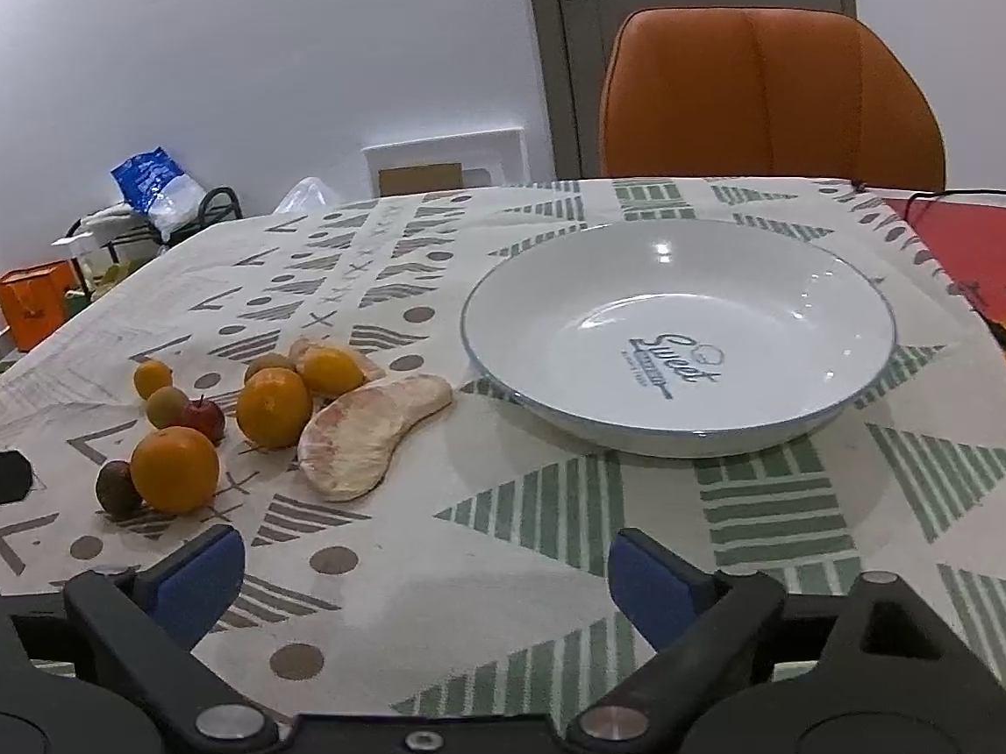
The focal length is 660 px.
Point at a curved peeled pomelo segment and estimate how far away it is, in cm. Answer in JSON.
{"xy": [349, 441], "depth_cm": 28.5}
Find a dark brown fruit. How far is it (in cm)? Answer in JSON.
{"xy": [115, 488], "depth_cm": 28.0}
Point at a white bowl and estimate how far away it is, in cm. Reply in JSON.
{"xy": [651, 338], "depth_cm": 32.6}
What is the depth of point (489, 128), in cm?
172.4
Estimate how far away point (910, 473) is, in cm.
21.2
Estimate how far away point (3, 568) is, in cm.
26.3
